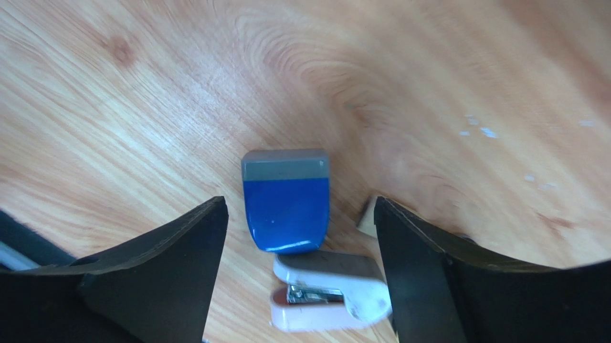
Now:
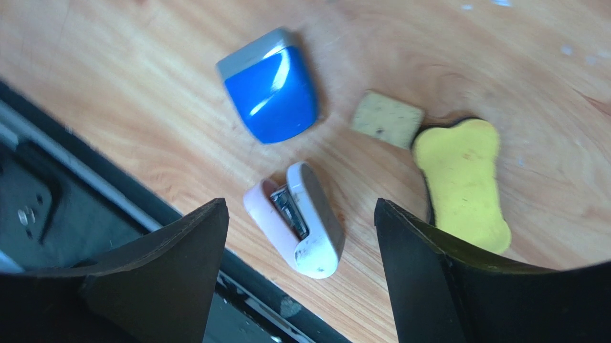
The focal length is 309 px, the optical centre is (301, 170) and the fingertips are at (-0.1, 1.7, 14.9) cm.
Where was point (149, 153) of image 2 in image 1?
[108, 235]
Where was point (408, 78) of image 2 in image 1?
[410, 185]
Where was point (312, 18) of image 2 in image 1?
[330, 121]
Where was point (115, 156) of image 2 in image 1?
[54, 235]
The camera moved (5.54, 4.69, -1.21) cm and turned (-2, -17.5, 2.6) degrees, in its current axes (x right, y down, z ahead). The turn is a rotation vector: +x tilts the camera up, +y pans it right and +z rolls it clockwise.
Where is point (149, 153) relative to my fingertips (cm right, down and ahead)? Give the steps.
In image 1: (108, 235)
Lens distortion: small
Corrected for the turn = (108, 235) rotated by (2, 17.5, -2.6) degrees = (224, 222)
Parallax in x = 224 − 149 = 75 px
Pixels from centre = 224 − 301 = -77 px
Depth = (focal length × move right − pixels from centre × move ahead) / parallax = (309 × 5.54 − (-77) × (-1.21)) / 75 = (1711.86 − 93.17) / 75 = 1618.69 / 75 = 21.6 cm
Right of the camera = (x − centre x) × depth / focal length = (149 − 301) × 21.6 / 309 = -10.6 cm
Down from the camera = (y − centre y) × depth / focal length = (153 − 170) × 21.6 / 309 = -1.2 cm
Offset = (right, down, depth) − fingertips = (-10.6, -1.2, 21.6) − (-0.1, 1.7, 14.9) = (-10.5, -2.9, 6.7) cm
If I closed now, would that point be between the fingertips? no
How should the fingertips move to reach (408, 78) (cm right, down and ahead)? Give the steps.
In image 1: (410, 185)
Lens distortion: small
Corrected for the turn = (410, 185) rotated by (2, 17.5, -2.6) degrees = (534, 168)
Parallax in x = 534 − 408 = 126 px
Pixels from centre = 534 − 301 = 233 px
Depth = (focal length × move right − pixels from centre × move ahead) / parallax = (309 × 5.54 − 233 × (-1.21)) / 126 = (1711.86 − (-281.93)) / 126 = 1993.79 / 126 = 15.8 cm
Right of the camera = (x − centre x) × depth / focal length = (408 − 301) × 15.8 / 309 = 5.5 cm
Down from the camera = (y − centre y) × depth / focal length = (78 − 170) × 15.8 / 309 = -4.7 cm
Offset = (right, down, depth) − fingertips = (5.5, -4.7, 15.8) − (-0.1, 1.7, 14.9) = (5.6, -6.4, 0.9) cm
If I closed now, would that point be between the fingertips? no
